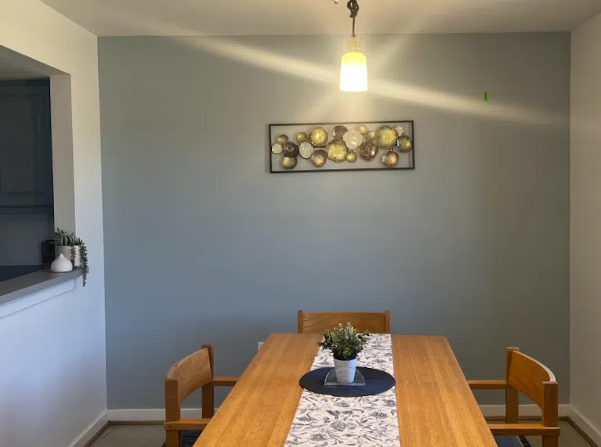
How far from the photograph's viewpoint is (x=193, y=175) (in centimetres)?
380

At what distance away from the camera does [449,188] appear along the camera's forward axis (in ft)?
12.2

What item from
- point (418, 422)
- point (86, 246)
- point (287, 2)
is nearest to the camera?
point (418, 422)

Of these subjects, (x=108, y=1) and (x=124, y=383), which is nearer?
(x=108, y=1)

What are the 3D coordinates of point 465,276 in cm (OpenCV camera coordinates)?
(103, 33, 373)

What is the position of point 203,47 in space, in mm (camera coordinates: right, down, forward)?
(-601, -1097, 3749)

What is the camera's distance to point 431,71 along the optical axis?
3678 millimetres

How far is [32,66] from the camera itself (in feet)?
10.4

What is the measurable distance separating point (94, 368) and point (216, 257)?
38.6 inches

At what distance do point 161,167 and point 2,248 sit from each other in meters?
1.21

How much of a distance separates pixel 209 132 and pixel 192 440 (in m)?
1.84

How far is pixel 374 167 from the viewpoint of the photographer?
3.72 metres

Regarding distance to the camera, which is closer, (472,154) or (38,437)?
(38,437)

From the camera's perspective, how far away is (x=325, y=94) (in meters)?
3.73

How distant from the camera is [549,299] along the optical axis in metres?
3.70

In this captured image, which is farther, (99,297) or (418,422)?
(99,297)

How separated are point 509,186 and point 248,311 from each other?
5.96 ft

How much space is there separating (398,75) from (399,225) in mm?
932

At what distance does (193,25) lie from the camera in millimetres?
3492

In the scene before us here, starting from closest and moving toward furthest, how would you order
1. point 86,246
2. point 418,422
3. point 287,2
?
point 418,422 → point 287,2 → point 86,246

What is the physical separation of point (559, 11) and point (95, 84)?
2746 millimetres

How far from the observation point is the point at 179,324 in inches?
152

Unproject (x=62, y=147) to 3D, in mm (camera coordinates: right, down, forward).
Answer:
(-1322, -425, 3420)
